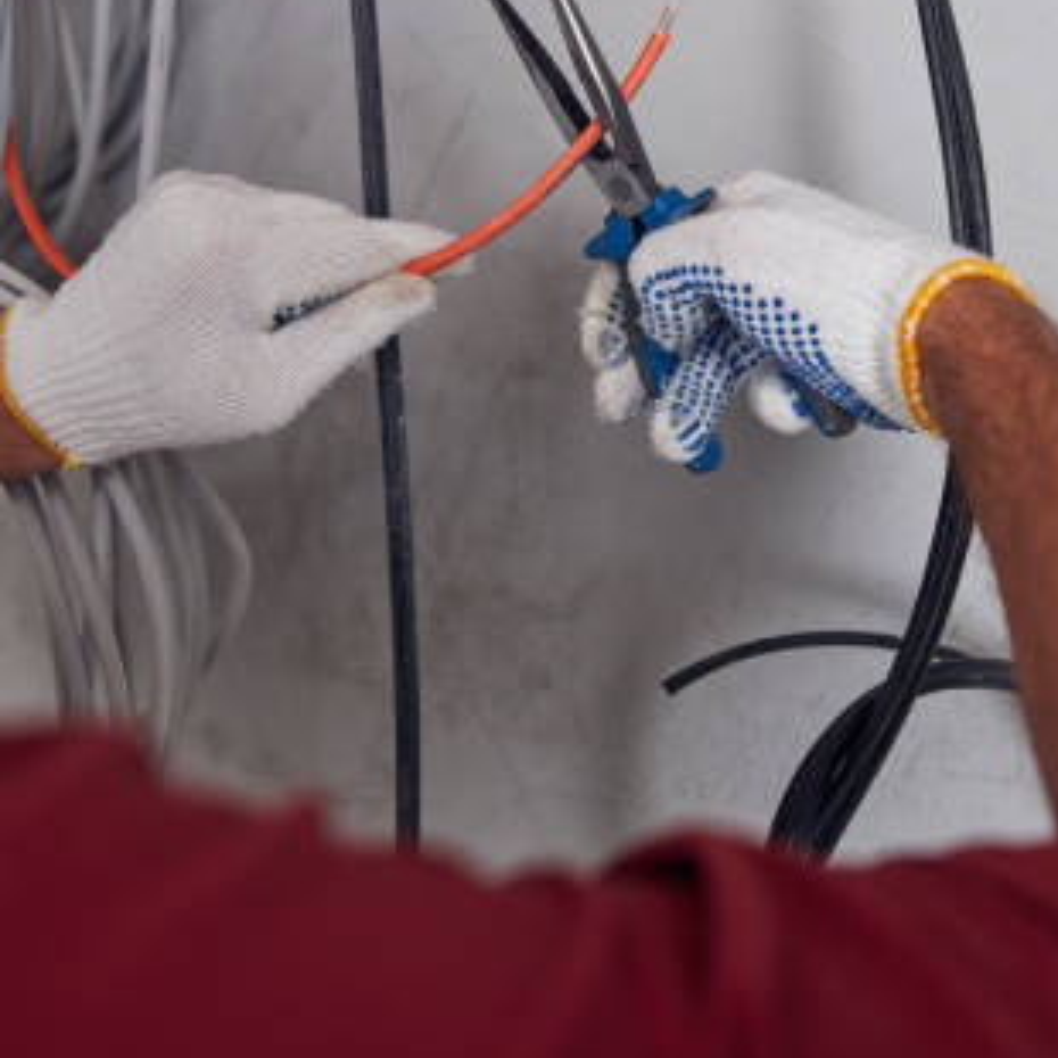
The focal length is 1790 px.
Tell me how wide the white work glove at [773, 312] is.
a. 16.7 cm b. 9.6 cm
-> b
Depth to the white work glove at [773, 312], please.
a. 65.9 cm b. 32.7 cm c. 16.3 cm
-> a
